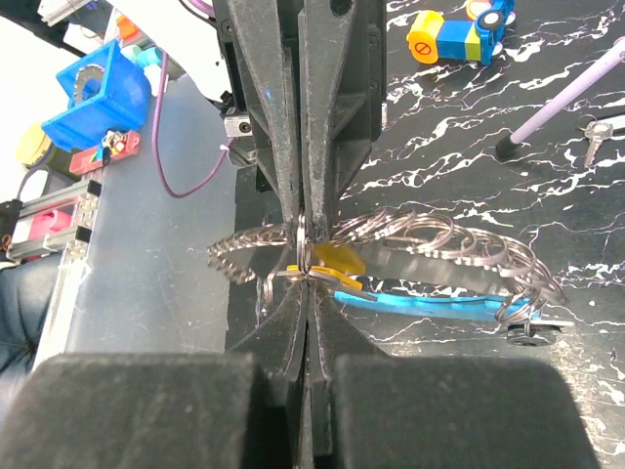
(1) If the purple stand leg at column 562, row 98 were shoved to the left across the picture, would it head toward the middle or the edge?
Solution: The middle.
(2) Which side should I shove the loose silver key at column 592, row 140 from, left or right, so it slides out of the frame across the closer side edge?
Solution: Left.
